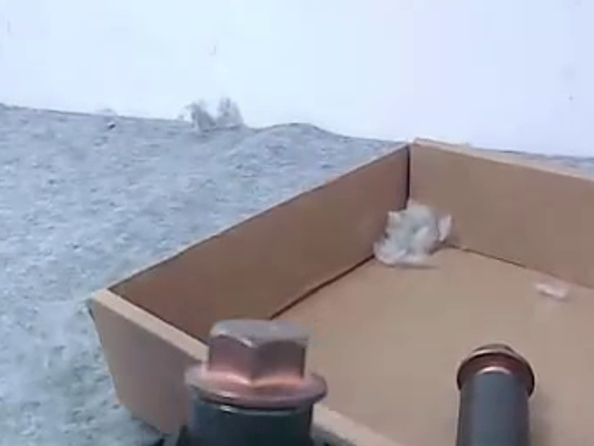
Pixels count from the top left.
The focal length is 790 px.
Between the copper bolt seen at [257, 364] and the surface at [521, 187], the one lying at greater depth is the surface at [521, 187].
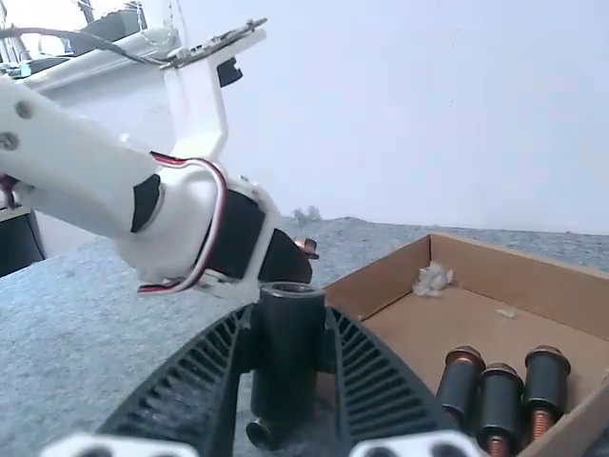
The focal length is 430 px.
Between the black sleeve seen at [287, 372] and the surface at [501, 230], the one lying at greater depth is the surface at [501, 230].
